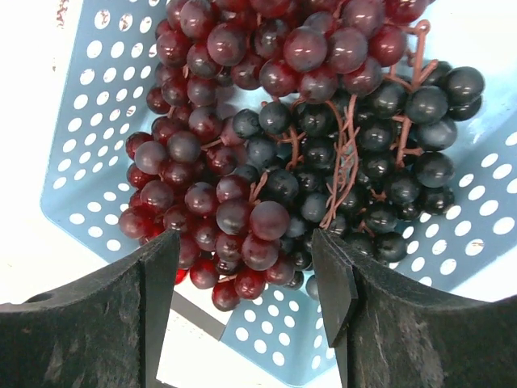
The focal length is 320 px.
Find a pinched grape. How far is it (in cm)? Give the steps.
Location: (305, 48)
Edge pixels: (285, 39), (324, 60)
Apparent size = sqrt((324 - 285)^2 + (60 - 39)^2) = 44 px
Real size ≈ 1.8 cm
Distance = focal length * real size / apparent size = 320 * 1.8 / 44 = 13.1 cm
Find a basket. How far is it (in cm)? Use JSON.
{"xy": [110, 78], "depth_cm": 17.5}
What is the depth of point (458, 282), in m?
0.14
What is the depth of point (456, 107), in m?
0.15
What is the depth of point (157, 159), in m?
0.19
